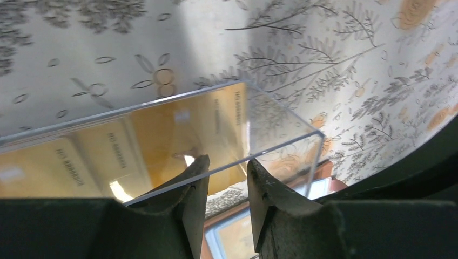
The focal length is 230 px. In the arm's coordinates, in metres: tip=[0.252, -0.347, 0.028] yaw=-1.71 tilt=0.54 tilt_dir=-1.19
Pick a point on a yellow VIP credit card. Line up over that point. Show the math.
Yellow VIP credit card: pixel (43, 169)
Where the gripper would land: (217, 149)
Error right in the picture ≈ -0.094 m
Error up in the picture ≈ 0.019 m, after correcting for the viewing angle (in raw pixels, the point is below the landing spot)
Picture right, in the arm's axes = (cos(yaw), sin(yaw)) = (cos(-1.71), sin(-1.71)) = (-0.139, -0.990)
Picture up, in the arm's axes = (-sin(yaw), cos(yaw)) = (0.990, -0.139)
Move = error right * picture right + error up * picture up = -0.094 * (-0.139, -0.990) + 0.019 * (0.990, -0.139) = (0.032, 0.090) m
New position = tip + move = (0.252, -0.347) + (0.032, 0.090) = (0.284, -0.257) m
Length of the move = sqrt(0.032^2 + 0.090^2) = 0.096 m
Lined up already (within 0.02 m)? 0.096 >= 0.02, so no
